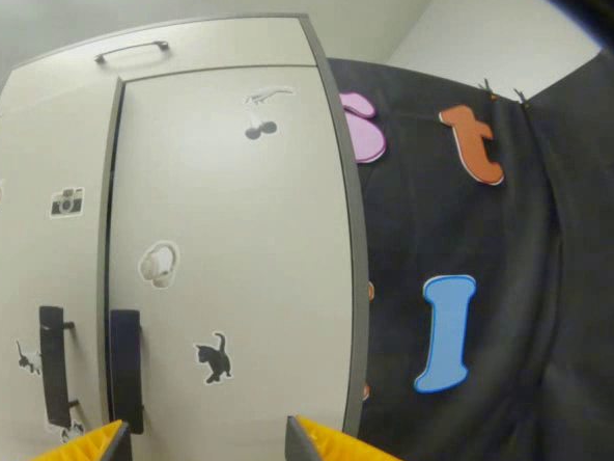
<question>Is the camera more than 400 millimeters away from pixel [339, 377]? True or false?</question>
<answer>False.</answer>
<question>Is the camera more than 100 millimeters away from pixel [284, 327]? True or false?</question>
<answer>True.</answer>
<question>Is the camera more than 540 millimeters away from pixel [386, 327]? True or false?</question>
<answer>True.</answer>
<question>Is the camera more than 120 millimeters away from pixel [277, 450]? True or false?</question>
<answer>True.</answer>
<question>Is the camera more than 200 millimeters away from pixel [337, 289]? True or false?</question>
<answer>True.</answer>
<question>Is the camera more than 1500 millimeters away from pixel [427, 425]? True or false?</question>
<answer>False.</answer>
